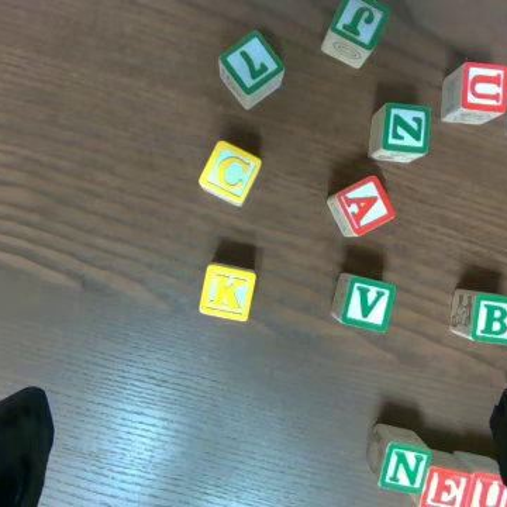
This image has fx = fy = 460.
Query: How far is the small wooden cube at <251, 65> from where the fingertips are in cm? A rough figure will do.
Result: The distance separating the small wooden cube at <251, 65> from the fingertips is 23 cm.
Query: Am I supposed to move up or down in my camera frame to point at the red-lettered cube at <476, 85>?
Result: In the wrist camera image, pointing straight at the red-lettered cube at <476, 85> requires the gripper to move up.
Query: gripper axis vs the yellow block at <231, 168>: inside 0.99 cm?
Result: Nope
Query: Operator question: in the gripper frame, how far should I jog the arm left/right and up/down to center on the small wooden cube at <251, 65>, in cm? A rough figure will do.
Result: The alignment correction needed for the small wooden cube at <251, 65> in the gripper frame is 1 cm left and 5 cm up.
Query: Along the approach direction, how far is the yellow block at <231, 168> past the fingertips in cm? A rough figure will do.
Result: The approach-axis offset between the TCP and the yellow block at <231, 168> is 20 cm.
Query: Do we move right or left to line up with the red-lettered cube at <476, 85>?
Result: To grasp the red-lettered cube at <476, 85>, the jaws have to slide right.
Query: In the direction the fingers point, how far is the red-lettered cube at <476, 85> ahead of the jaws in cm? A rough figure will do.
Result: In the gripper's forward direction, the gap from the tips to the red-lettered cube at <476, 85> measures 23 cm.
